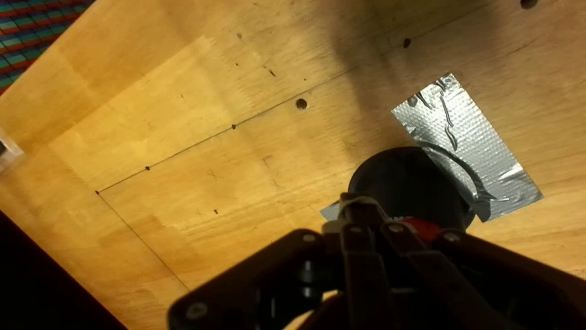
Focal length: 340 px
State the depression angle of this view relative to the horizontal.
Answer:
52°
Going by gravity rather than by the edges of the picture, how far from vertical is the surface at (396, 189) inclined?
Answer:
2°
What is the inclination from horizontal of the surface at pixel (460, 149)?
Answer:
1°
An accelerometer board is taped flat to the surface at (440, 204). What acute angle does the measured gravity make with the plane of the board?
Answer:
2°
